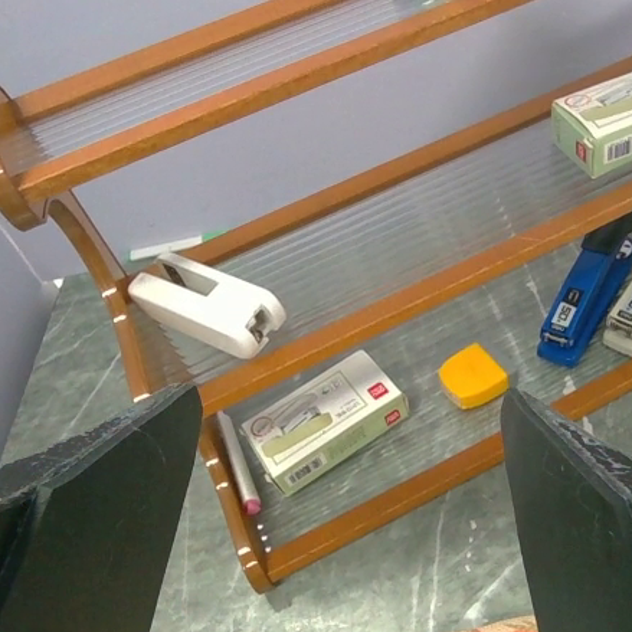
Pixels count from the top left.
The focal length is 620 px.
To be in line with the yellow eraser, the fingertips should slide 8cm right.
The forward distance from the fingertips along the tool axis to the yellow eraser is 19cm.
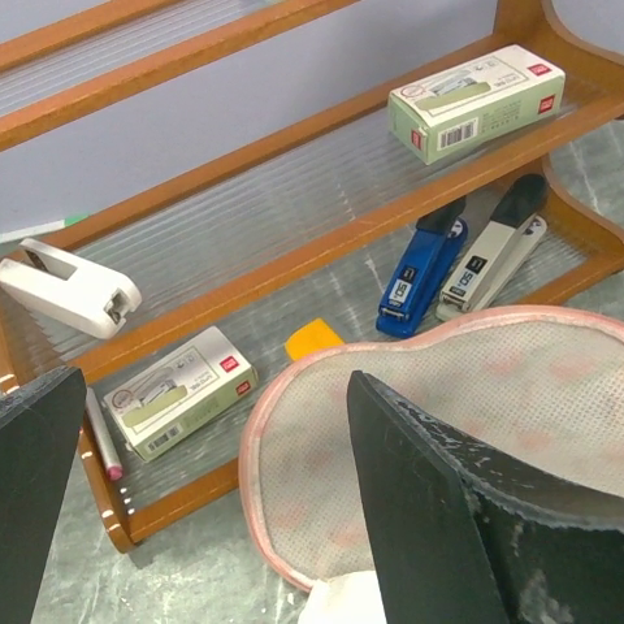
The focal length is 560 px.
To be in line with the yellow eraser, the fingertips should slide 7cm right.
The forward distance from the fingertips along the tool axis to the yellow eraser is 20cm.
